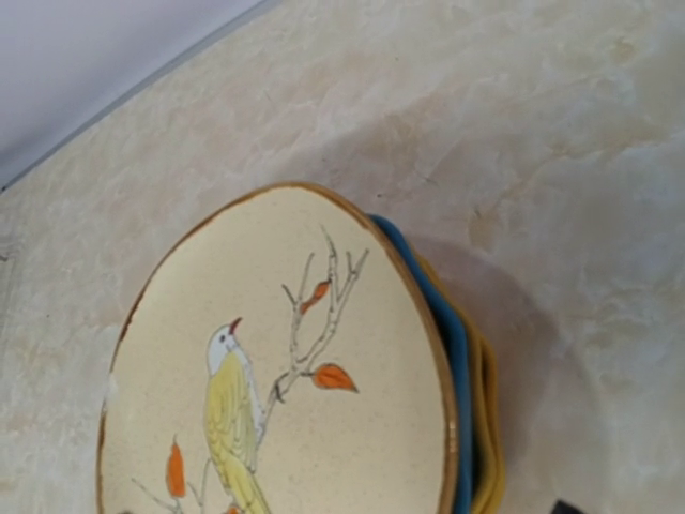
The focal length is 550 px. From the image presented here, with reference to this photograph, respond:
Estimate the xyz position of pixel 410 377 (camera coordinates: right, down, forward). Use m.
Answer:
(0.022, 0.036, 0.161)

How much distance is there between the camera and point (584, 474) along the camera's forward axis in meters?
0.192

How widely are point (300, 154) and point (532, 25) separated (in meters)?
0.153

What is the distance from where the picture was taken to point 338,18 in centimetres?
35.2

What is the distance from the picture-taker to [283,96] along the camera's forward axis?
0.355 metres

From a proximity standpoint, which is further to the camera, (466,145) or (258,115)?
(258,115)

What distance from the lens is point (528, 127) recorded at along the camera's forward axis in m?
0.253

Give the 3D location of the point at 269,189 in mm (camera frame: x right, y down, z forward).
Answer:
(-29, -29, 227)

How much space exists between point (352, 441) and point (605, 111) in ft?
0.606

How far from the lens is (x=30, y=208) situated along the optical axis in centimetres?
51.3

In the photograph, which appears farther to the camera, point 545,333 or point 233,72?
point 233,72

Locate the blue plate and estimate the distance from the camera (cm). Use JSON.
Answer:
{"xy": [455, 353], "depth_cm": 15.6}

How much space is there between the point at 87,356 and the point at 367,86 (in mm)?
276

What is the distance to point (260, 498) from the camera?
196 mm

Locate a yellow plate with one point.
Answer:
(487, 427)

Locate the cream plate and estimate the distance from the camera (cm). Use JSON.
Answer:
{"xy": [278, 364], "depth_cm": 21.2}

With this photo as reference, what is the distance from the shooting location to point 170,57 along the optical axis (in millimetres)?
468

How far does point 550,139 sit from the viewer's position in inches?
9.63

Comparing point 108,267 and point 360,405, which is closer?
point 360,405

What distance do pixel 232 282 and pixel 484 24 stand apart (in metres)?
0.197
